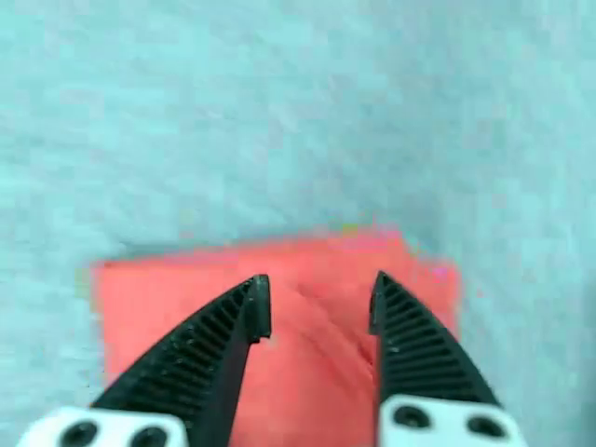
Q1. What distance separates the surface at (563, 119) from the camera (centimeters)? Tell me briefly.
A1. Measured from the camera, the surface at (563, 119) is 25.2 centimeters away.

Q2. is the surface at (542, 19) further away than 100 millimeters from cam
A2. yes

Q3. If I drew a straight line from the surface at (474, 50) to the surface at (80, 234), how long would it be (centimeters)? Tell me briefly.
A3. A string stretched from the surface at (474, 50) to the surface at (80, 234) would measure 23.3 centimeters.

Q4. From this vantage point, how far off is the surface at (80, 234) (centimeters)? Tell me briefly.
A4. The z-distance from the camera to the surface at (80, 234) is 21.3 centimeters.

